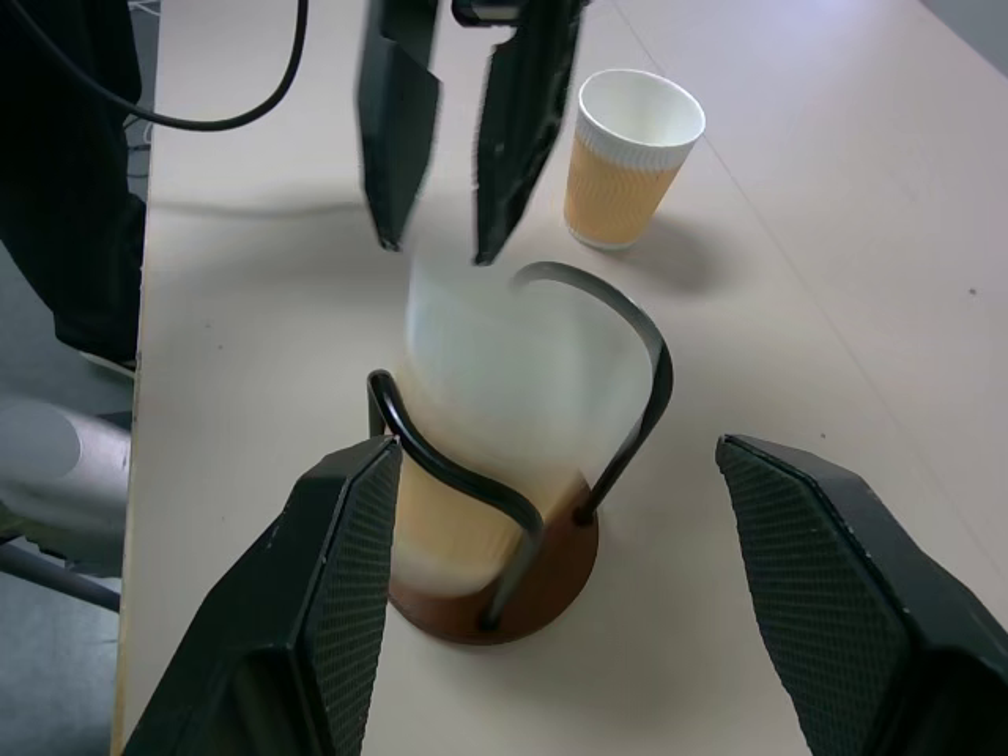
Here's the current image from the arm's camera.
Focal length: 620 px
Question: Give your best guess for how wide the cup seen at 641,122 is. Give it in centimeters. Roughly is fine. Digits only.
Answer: 6

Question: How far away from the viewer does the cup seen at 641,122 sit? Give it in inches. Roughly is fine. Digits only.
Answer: 14

